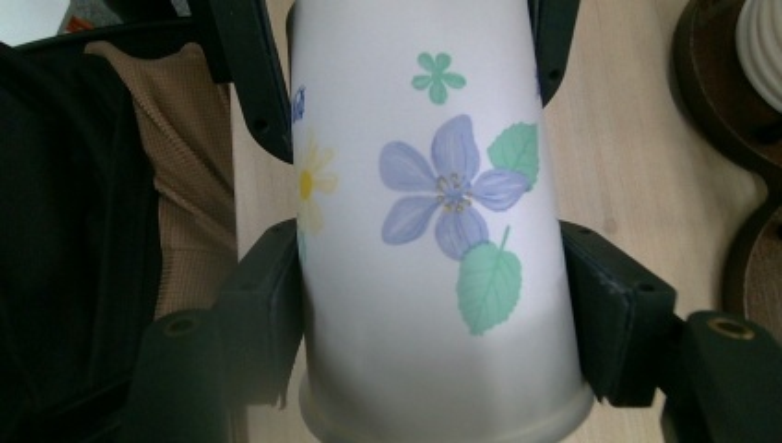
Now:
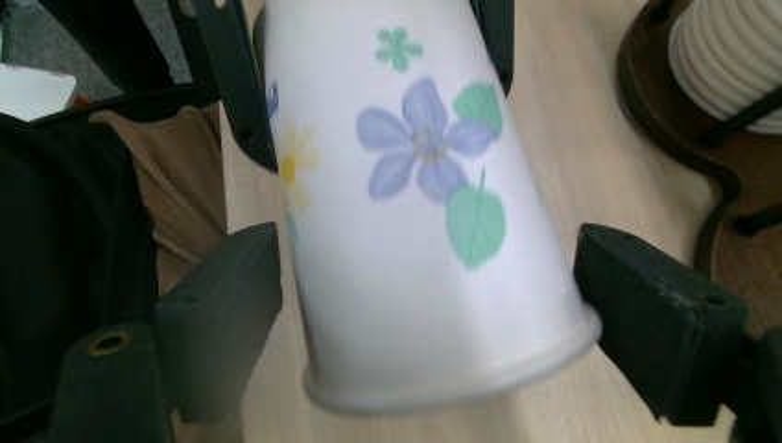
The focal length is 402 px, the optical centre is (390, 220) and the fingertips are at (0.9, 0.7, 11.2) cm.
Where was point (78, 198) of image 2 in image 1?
[76, 140]
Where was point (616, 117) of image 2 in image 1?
[665, 99]
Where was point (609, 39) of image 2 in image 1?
[669, 8]
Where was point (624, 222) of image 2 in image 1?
[657, 216]
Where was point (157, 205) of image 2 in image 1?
[159, 152]
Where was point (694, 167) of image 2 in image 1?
[741, 162]
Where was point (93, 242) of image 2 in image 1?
[92, 188]
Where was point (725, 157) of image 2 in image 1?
[779, 156]
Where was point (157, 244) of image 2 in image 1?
[159, 194]
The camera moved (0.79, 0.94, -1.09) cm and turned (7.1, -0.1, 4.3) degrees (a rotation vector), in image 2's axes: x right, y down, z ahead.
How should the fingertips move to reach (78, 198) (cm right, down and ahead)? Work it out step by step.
Same point in image 1: (76, 140)
Lens distortion: small
With the camera's turn undone = (76, 140) rotated by (-7.1, 0.1, -4.3) degrees = (78, 214)
Shift in y = 214 - 198 = 16 px
Pixels from centre = 214 - 220 = -6 px
Depth = (focal length * move down - pixels from centre * move ahead) / shift = (402 * 0.94 - (-6) * (-1.09)) / 16 = (377.88 - 6.54) / 16 = 371.34 / 16 = 23.2 cm
Right of the camera ≈ -18.2 cm
Down from the camera ≈ -1.3 cm
From the fingertips = (right, down, depth) - fingertips = (-18.2, -1.3, 23.2) - (0.9, 0.7, 11.2) = (-19.1, -2.0, 12.0) cm
Between the fingers? no
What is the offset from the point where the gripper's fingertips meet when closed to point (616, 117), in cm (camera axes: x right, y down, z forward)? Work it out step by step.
Same point in image 1: (665, 99)
Lens distortion: small
With the camera's turn undone = (665, 99) rotated by (-7.1, 0.1, -4.3) degrees = (650, 132)
Shift in x = 650 - 616 = 34 px
Pixels from centre = 650 - 390 = 260 px
Depth = (focal length * move right - pixels from centre * move ahead) / shift = (402 * 0.79 - 260 * (-1.09)) / 34 = (317.58 - (-283.4)) / 34 = 600.98 / 34 = 17.7 cm
Right of the camera ≈ 10.1 cm
Down from the camera ≈ -4.6 cm
From the fingertips = (right, down, depth) - fingertips = (10.1, -4.6, 17.7) - (0.9, 0.7, 11.2) = (9.2, -5.3, 6.5) cm
Between the fingers? no
